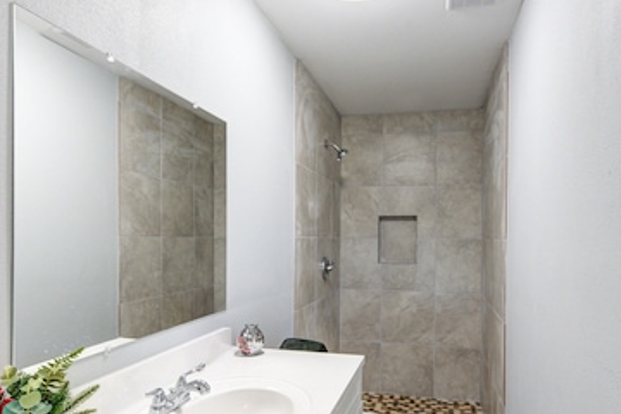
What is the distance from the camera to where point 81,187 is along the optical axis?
1.15m

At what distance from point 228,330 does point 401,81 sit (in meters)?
1.99

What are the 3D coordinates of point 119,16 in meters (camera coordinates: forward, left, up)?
(1.24, 0.49, 0.49)

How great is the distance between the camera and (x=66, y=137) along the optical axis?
43.6 inches

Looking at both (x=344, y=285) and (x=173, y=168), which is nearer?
(x=173, y=168)

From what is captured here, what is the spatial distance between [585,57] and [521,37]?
0.97m

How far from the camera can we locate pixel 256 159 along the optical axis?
203 cm

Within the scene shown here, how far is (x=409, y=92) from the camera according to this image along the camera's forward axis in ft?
10.3

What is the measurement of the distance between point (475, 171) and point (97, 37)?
289cm

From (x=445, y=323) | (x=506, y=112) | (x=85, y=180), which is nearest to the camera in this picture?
(x=85, y=180)

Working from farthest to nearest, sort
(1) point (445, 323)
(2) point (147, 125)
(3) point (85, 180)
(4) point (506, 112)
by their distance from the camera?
1. (1) point (445, 323)
2. (4) point (506, 112)
3. (2) point (147, 125)
4. (3) point (85, 180)

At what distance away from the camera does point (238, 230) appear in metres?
1.83

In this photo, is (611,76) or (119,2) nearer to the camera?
(611,76)

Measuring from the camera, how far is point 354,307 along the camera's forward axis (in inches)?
143

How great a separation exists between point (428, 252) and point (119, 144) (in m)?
2.72

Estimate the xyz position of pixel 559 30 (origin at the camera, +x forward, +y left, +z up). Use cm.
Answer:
(131, -72, 50)

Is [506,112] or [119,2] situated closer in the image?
[119,2]

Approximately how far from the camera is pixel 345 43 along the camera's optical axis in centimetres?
241

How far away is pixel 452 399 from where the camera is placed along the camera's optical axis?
3352 mm

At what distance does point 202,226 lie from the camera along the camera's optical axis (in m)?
1.62

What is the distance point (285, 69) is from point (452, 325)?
2256 millimetres

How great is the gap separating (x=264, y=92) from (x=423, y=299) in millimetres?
2146

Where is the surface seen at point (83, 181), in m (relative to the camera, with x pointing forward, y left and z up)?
(1.15, 0.55, 0.06)
